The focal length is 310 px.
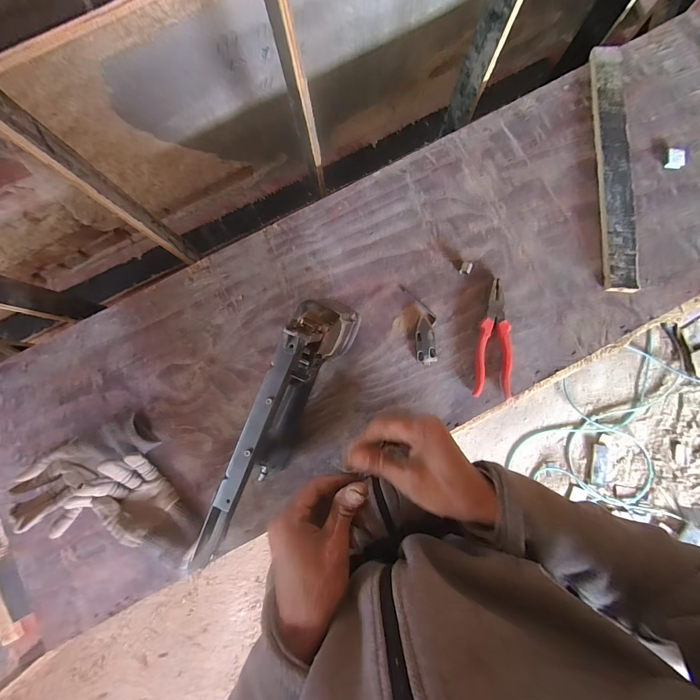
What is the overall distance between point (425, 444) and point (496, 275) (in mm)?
369

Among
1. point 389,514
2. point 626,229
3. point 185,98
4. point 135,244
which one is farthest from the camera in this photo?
point 135,244

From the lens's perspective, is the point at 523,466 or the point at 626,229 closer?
the point at 626,229

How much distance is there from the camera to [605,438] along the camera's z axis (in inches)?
53.44

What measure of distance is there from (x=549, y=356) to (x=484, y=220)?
250mm

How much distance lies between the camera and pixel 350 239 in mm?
540

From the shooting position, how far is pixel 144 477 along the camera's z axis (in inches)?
18.95

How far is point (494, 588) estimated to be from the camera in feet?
0.800

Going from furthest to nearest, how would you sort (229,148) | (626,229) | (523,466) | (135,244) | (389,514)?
(523,466), (135,244), (229,148), (626,229), (389,514)

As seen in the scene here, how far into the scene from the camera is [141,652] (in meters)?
1.240

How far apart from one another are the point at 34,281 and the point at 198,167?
49.3 cm

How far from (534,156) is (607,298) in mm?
272

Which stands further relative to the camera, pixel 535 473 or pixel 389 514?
pixel 535 473

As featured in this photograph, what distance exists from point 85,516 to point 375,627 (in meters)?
0.519

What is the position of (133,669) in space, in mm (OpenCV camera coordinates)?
(-846, 1246, 1228)

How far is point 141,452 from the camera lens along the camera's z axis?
0.479 m

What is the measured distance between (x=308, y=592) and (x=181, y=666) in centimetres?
153.3

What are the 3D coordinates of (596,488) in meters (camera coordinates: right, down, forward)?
(1.033, 0.581, 1.319)

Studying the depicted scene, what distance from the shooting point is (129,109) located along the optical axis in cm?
54.3

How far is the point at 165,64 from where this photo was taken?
0.513 meters

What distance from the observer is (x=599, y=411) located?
137.7 centimetres

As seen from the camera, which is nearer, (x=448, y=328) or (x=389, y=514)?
(x=389, y=514)

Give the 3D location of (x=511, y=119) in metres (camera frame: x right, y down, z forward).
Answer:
(0.286, -0.408, 0.557)
